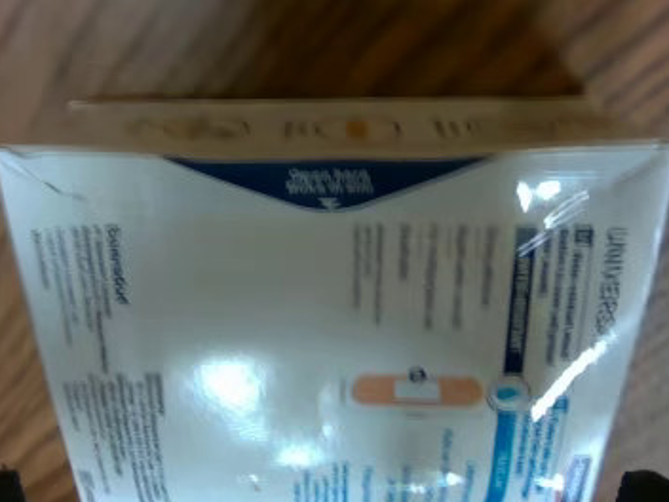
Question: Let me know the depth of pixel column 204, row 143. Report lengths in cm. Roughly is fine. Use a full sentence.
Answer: The range from the camera to pixel column 204, row 143 is 10cm.

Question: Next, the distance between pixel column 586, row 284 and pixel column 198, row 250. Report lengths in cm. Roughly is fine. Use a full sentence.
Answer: distance from pixel column 586, row 284 to pixel column 198, row 250 is roughly 7cm

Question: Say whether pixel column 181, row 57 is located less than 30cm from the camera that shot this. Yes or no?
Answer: yes

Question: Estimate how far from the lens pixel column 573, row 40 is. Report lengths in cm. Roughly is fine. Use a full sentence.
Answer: The depth at pixel column 573, row 40 is 12cm.

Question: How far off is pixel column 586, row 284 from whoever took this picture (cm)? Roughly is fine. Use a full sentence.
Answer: Pixel column 586, row 284 appears at a camera distance of 11cm.

